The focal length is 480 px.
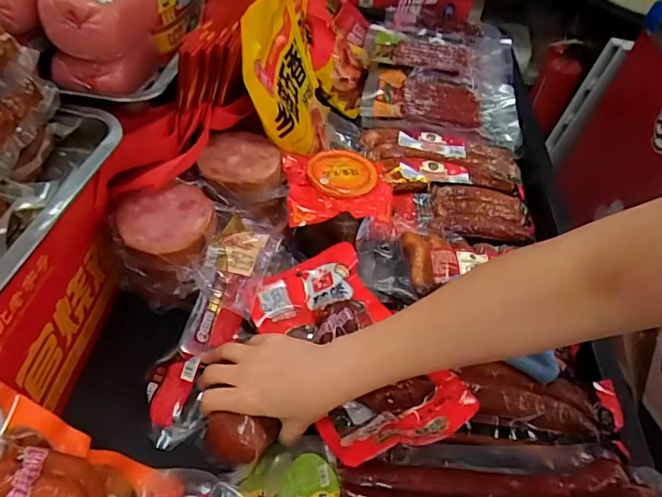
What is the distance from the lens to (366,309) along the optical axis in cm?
49.8

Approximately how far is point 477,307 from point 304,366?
14.6 cm

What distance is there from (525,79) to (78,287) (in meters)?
2.448

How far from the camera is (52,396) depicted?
1.436 ft

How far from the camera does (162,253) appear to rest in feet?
1.493

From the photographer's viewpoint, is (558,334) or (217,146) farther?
(217,146)

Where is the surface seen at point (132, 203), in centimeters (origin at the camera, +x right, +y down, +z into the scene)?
(-20.1, -4.5, 48.5)

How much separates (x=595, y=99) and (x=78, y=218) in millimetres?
1777

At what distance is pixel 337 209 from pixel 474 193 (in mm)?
247

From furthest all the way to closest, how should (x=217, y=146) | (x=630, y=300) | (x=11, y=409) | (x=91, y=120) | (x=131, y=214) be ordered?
(x=217, y=146), (x=131, y=214), (x=91, y=120), (x=11, y=409), (x=630, y=300)

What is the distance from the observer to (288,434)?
426 millimetres

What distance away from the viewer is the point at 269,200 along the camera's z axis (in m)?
0.553

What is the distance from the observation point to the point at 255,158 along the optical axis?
55.4 centimetres

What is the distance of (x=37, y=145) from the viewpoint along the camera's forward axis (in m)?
0.397

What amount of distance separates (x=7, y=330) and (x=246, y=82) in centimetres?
30.7

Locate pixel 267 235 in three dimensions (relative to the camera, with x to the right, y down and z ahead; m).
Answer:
(-0.072, -0.015, 0.543)

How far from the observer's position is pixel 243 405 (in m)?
0.406

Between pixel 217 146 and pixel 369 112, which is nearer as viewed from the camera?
pixel 217 146

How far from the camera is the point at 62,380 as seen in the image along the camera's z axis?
1.490 feet

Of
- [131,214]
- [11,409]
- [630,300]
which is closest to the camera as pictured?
[630,300]

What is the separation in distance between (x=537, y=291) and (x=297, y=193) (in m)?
0.300

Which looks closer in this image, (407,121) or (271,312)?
(271,312)

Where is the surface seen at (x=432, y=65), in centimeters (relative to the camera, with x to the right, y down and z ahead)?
(18.5, -33.3, 88.9)
